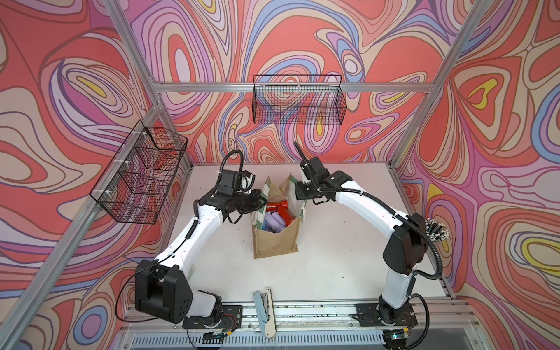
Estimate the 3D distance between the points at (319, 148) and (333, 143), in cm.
8.3
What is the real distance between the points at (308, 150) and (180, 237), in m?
0.876
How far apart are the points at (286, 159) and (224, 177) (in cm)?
66.1
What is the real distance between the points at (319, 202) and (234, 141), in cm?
65.5
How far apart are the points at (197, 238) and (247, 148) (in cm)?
77.8
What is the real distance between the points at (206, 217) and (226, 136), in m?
0.693
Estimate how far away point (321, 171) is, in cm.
66.7
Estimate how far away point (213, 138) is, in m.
1.129
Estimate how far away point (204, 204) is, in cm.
56.0
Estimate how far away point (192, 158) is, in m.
1.236
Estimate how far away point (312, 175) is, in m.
0.654
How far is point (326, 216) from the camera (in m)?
1.003
